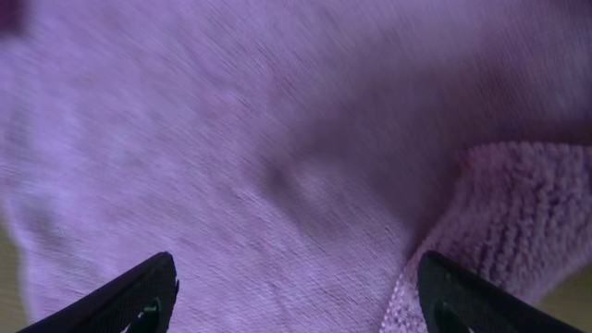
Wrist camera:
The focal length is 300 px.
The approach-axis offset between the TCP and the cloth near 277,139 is 2.0 in.
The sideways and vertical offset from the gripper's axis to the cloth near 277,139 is 0.3 in left and 1.1 in up.
